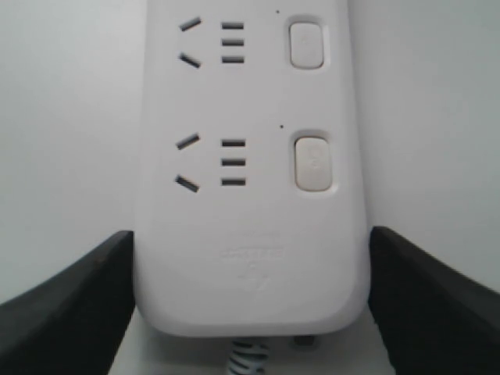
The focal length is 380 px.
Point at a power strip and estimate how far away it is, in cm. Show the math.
Pixel: (252, 233)
Edge pixels: (141, 168), (359, 168)
Size in pixels = 359 - 141 = 218 px
True size ≈ 6.5 cm
Depth = focal length × true size / size in pixels = 380 × 6.5 / 218 = 11.3 cm
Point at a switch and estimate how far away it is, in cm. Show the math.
Pixel: (313, 163)
Edge pixels: (314, 137), (314, 191)
Size in pixels = 191 - 137 = 54 px
True size ≈ 1.6 cm
Depth = focal length × true size / size in pixels = 380 × 1.6 / 54 = 11.3 cm
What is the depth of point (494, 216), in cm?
14.7
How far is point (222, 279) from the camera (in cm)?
10.4
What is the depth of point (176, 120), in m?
0.115
